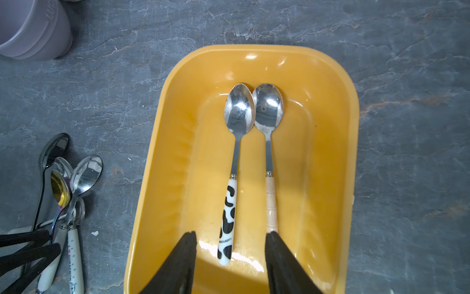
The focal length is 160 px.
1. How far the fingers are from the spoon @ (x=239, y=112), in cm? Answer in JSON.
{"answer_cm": 12.3}
